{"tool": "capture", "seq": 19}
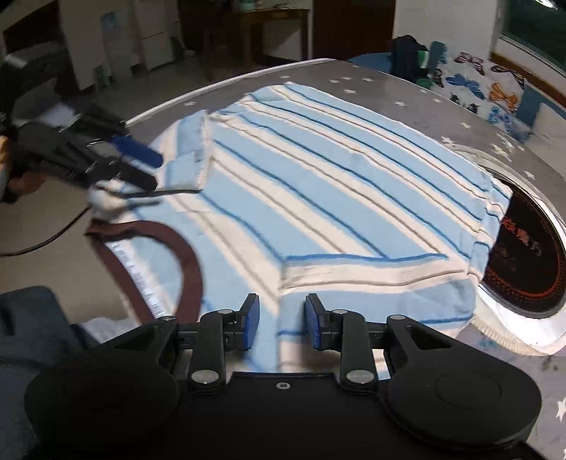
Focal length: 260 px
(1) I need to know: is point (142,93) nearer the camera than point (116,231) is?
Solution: nope
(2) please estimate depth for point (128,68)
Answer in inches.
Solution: approximately 124.5 inches
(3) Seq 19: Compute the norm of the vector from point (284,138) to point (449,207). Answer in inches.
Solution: approximately 8.3 inches
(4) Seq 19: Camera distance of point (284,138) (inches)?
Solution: approximately 12.5 inches
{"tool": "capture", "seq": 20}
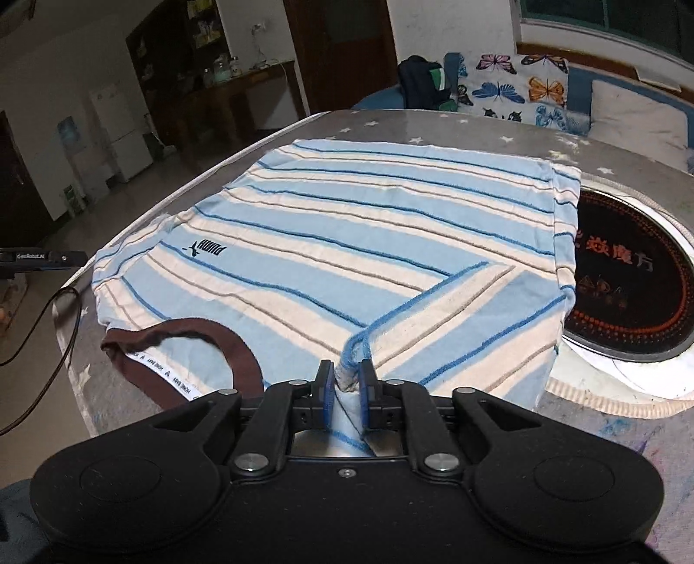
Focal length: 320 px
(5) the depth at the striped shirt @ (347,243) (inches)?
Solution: approximately 10.7 inches
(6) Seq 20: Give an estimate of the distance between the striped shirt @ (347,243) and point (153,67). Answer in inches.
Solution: approximately 194.6 inches
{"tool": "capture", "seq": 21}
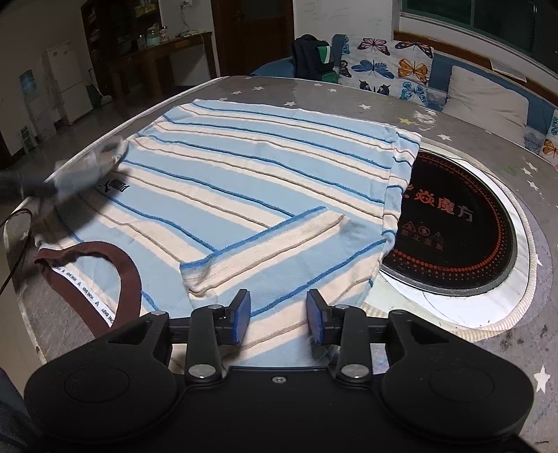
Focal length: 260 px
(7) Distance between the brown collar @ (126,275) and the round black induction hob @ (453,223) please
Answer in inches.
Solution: approximately 12.5 inches
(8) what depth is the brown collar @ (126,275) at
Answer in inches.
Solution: approximately 7.6 inches
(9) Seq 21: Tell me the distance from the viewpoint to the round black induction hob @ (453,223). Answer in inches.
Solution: approximately 9.1 inches
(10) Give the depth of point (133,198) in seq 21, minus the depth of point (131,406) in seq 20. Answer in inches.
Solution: 2.9 inches
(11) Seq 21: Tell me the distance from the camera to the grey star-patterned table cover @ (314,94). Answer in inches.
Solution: approximately 19.5 inches
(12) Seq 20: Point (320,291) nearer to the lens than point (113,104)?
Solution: yep
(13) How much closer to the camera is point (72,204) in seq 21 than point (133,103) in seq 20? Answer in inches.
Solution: 113.3 inches
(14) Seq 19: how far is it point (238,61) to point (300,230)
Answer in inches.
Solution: approximately 143.6 inches
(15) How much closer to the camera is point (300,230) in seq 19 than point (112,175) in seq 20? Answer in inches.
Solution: 124.9 inches
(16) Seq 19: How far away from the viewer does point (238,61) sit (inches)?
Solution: approximately 115.8 inches
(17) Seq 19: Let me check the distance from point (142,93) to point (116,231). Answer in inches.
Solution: approximately 126.4 inches
